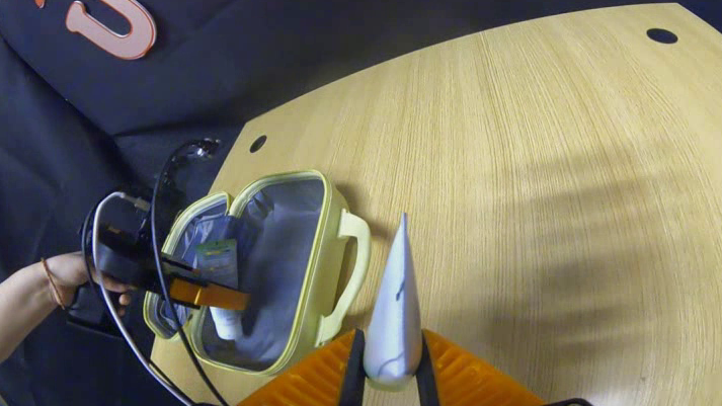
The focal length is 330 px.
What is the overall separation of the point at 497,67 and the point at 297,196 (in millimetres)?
368

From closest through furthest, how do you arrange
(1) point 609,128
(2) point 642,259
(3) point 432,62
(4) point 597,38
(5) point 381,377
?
(5) point 381,377
(2) point 642,259
(1) point 609,128
(4) point 597,38
(3) point 432,62

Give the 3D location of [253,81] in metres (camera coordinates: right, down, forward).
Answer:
(-0.243, -0.305, 0.651)

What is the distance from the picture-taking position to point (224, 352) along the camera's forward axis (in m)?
0.360

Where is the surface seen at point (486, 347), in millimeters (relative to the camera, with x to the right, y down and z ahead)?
(112, 151, 253)

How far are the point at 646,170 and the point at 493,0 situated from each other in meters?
0.370

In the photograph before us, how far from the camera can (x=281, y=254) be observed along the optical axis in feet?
1.424

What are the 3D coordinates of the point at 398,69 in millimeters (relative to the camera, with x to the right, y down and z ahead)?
(68, -284, 558)

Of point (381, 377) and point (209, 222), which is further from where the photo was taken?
point (209, 222)

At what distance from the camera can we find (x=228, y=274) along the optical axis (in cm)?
38.9

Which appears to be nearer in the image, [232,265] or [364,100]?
[232,265]

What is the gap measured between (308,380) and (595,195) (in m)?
0.306

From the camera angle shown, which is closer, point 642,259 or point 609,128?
point 642,259

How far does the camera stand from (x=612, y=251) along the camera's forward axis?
22.5 cm

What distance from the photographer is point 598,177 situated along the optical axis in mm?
264

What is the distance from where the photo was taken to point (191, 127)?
832mm

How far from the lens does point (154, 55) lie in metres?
0.558

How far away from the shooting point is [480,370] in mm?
101

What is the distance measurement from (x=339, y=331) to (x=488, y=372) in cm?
25.4

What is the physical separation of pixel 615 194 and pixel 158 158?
3.908ft

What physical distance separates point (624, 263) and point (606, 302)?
43 millimetres

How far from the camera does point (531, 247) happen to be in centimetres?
27.8

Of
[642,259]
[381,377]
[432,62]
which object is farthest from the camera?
[432,62]
